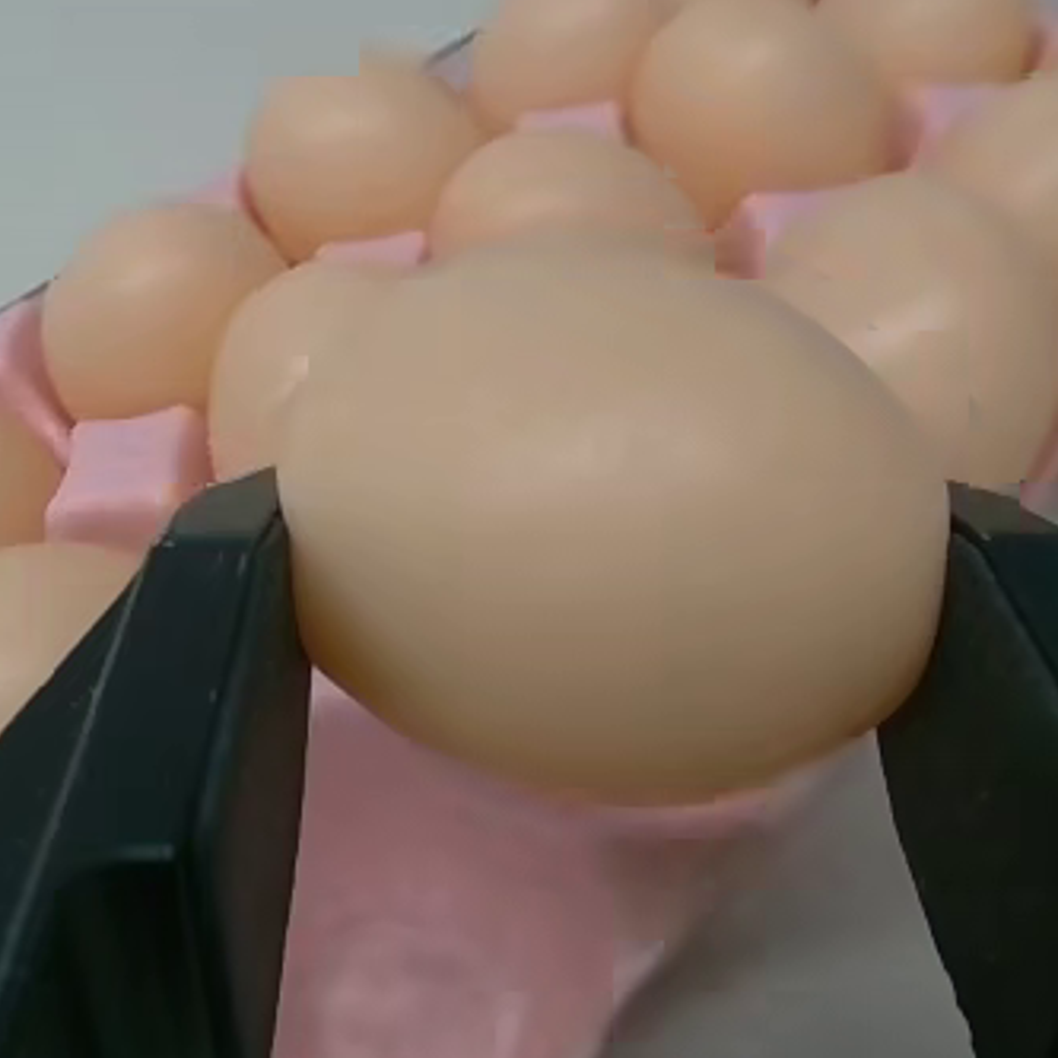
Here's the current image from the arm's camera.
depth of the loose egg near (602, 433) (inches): 3.1
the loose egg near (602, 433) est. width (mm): 45
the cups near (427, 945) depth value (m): 0.132
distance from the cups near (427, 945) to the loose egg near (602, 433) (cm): 7.8
